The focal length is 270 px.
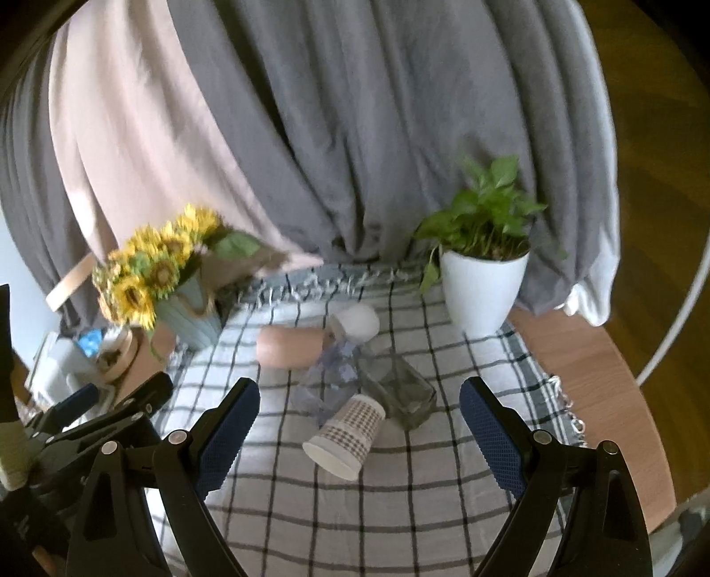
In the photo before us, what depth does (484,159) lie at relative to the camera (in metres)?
0.35

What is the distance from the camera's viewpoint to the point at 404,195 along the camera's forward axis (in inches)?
16.76

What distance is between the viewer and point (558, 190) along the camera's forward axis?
29.5 centimetres

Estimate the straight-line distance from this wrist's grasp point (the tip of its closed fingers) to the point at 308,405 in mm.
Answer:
229

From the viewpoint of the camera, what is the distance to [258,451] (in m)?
0.33

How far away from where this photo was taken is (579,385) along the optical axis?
0.31 metres

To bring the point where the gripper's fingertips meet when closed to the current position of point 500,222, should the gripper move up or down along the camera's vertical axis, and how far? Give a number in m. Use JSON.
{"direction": "up", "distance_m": 0.135}

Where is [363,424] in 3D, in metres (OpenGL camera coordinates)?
(0.006, -0.136, -0.291)

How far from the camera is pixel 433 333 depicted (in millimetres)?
446

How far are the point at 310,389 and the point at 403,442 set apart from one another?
13.6 cm

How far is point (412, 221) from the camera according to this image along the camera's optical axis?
0.47 metres

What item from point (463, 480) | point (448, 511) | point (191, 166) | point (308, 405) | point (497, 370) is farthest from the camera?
point (191, 166)

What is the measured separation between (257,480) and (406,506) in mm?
195

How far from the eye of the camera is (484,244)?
36.5 centimetres

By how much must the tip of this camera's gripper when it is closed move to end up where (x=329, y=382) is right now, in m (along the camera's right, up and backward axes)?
(-0.037, -0.062, -0.207)

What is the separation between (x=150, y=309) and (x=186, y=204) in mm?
259

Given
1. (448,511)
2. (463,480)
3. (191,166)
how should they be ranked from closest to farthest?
1. (448,511)
2. (463,480)
3. (191,166)

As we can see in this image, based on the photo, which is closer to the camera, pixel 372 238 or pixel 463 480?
pixel 463 480

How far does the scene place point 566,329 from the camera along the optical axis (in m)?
0.39

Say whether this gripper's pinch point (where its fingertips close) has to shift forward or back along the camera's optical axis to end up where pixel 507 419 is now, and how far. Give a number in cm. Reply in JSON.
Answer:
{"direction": "back", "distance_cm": 5.2}

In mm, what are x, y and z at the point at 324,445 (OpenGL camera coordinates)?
(-36, -148, -260)

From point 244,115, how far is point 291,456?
1.695 ft

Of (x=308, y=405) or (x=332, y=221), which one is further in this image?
(x=332, y=221)

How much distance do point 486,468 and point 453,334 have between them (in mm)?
231

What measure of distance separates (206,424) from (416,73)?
0.50m

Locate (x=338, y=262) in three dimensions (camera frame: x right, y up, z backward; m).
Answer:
(-0.042, 0.089, -0.579)

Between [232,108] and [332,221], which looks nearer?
[232,108]
